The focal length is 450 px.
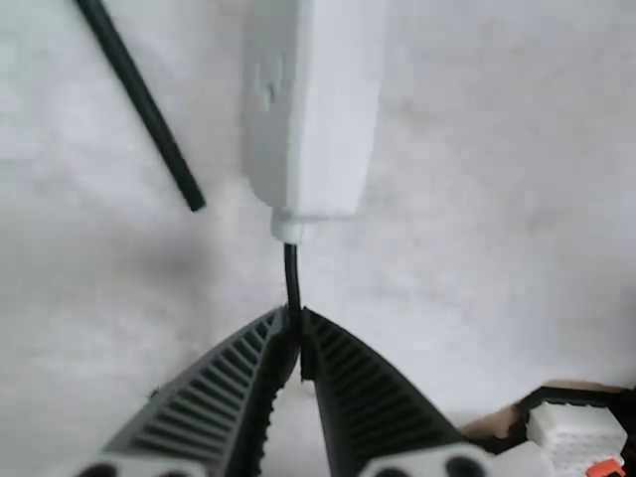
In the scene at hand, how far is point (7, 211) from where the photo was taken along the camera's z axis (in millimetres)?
127

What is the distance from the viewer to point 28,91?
0.360 ft

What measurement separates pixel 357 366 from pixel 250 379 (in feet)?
0.080

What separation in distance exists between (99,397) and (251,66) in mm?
146

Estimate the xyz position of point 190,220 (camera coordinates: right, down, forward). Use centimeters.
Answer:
(-3.9, -0.6, 13.8)

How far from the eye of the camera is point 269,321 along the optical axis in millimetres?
120

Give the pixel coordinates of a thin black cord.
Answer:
(290, 273)

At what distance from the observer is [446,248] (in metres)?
0.162

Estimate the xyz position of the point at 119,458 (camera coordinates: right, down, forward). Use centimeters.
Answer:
(-3.2, 3.6, 7.4)

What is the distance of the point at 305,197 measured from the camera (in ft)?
0.328

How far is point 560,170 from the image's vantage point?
0.149 metres

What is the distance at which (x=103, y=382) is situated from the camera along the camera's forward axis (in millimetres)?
175

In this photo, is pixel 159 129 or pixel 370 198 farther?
pixel 370 198

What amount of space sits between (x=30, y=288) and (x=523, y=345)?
0.643 feet

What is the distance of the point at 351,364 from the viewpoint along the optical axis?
0.105 metres

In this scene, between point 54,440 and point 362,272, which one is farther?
point 54,440

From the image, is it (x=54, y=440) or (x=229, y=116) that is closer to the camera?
(x=229, y=116)

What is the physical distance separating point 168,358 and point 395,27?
0.139m
